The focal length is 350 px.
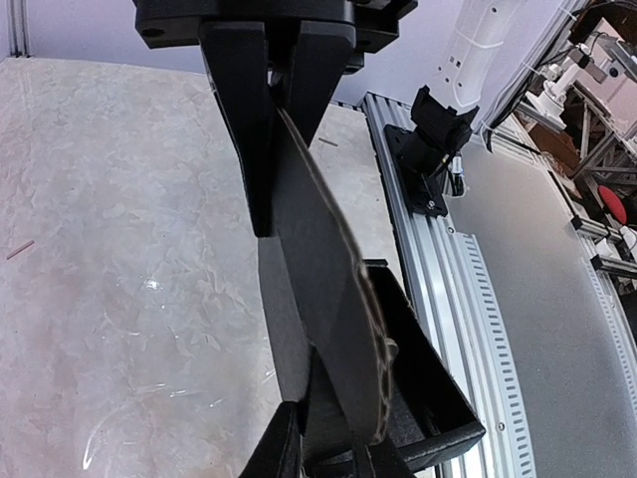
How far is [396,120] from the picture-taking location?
63.6 cm

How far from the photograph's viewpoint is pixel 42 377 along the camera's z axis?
213mm

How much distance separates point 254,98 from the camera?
10.2 cm

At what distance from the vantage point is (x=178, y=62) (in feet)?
1.753

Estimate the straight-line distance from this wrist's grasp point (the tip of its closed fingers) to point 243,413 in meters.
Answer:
0.204

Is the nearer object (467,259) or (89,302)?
(89,302)

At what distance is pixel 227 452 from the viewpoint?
240 mm

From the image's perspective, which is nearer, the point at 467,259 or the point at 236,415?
the point at 236,415

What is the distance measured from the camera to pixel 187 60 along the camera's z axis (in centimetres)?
53.2

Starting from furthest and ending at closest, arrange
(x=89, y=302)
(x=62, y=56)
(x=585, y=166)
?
(x=585, y=166), (x=62, y=56), (x=89, y=302)

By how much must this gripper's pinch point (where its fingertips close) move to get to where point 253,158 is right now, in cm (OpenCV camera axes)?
(-2.3, -7.7, 1.9)

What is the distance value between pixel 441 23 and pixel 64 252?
686 millimetres

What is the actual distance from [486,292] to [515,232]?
183 mm

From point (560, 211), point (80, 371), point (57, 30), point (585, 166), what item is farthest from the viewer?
point (585, 166)

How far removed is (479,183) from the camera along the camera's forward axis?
1.977 ft

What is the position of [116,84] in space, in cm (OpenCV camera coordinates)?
(-31.3, -24.0, 44.4)

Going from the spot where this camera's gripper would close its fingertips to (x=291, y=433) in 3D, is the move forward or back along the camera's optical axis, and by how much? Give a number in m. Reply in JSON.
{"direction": "back", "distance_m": 0.018}

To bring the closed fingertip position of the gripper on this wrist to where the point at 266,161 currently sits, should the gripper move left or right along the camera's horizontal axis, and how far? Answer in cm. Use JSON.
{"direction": "left", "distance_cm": 1.9}

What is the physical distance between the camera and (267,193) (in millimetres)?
119

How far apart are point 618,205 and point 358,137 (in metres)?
2.740

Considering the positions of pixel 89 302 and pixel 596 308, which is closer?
pixel 89 302

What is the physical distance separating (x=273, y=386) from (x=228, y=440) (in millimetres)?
62

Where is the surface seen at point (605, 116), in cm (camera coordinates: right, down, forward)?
(306.2, -132.5, 272.4)

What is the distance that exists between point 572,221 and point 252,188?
33.26 inches

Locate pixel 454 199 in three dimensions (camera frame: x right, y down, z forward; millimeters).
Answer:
(218, -65, 540)

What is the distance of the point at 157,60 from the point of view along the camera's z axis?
53.7cm

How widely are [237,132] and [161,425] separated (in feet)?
0.795
